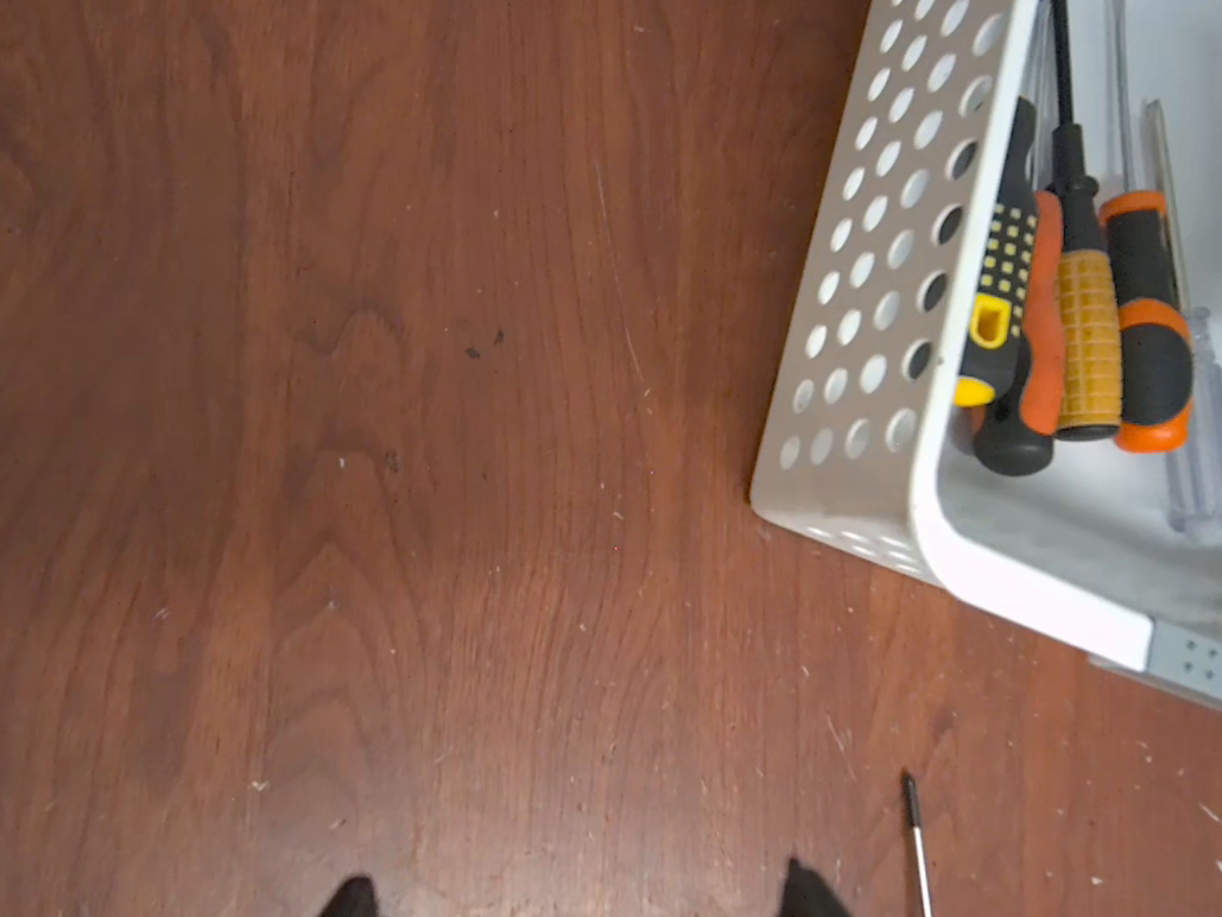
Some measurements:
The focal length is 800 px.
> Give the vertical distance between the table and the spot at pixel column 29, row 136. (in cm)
Around 0.0 cm
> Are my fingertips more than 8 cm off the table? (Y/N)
Y
